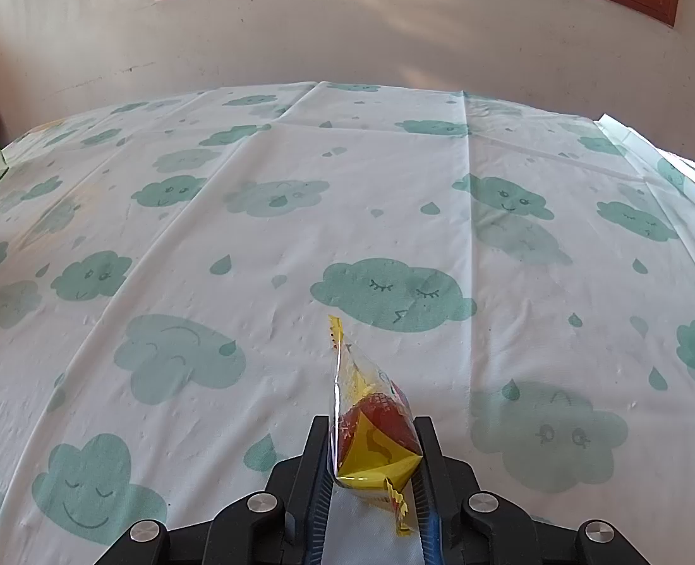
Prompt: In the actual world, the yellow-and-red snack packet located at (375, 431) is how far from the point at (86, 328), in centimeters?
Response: 16.4 cm

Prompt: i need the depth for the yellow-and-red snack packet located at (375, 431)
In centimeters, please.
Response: 9.3 cm

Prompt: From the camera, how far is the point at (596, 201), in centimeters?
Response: 23.9 cm

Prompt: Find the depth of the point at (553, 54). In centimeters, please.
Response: 80.4 cm

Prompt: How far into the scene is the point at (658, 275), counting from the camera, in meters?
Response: 0.182 m

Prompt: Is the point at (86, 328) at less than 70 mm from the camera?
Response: no

